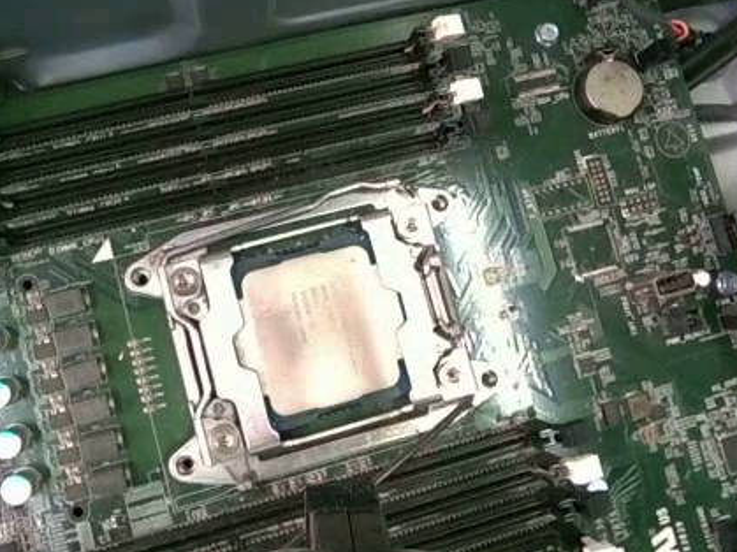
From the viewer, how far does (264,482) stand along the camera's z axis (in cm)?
20.2

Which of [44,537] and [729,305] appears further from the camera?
[729,305]

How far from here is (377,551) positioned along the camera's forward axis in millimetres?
125

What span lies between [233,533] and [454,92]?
0.143 meters

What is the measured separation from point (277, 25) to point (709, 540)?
0.683ft

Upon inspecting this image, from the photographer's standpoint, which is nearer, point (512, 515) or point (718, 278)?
point (512, 515)

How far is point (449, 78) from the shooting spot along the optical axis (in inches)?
8.33

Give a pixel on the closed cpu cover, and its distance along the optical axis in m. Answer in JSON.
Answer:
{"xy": [204, 341], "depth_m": 0.198}

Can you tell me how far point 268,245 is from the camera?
20.7cm

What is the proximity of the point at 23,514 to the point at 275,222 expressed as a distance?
4.28 inches

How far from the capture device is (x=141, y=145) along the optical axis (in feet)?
0.659

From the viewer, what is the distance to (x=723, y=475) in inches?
9.18

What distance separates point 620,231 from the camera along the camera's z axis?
23.3cm

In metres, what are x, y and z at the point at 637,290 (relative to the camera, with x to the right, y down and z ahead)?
(0.085, 0.004, 0.230)

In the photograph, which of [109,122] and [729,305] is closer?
[109,122]

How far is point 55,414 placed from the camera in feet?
0.630

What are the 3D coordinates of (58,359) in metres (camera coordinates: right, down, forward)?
(-0.088, 0.024, 0.193)

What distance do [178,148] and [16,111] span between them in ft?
0.161
